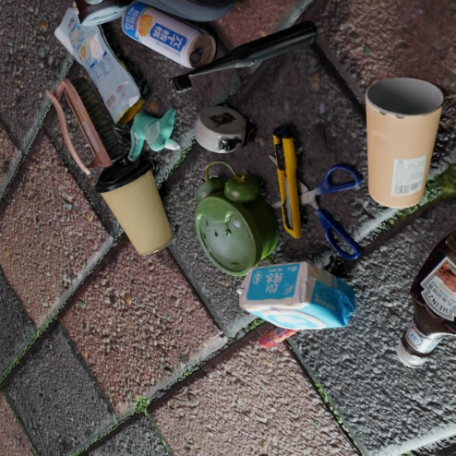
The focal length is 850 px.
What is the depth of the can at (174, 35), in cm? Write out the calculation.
Edges: (123, 13), (214, 58)
Actual size across the line of sight: about 13.3 cm
Apparent size = sqrt((214 - 123)^2 + (58 - 13)^2) = 102 px
Depth = focal length * actual size / apparent size = 850 * 13.3 / 102 = 110.8 cm
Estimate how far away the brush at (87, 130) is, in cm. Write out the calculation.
Edges: (61, 80), (104, 168)
Actual size across the line of sight: about 14.8 cm
Apparent size = sqrt((104 - 61)^2 + (168 - 80)^2) = 98 px
Depth = focal length * actual size / apparent size = 850 * 14.8 / 98 = 128.4 cm
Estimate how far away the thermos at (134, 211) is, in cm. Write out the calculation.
Edges: (114, 162), (168, 244)
Actual size across the line of sight: about 14.9 cm
Apparent size = sqrt((168 - 114)^2 + (244 - 162)^2) = 98 px
Depth = focal length * actual size / apparent size = 850 * 14.9 / 98 = 129.2 cm
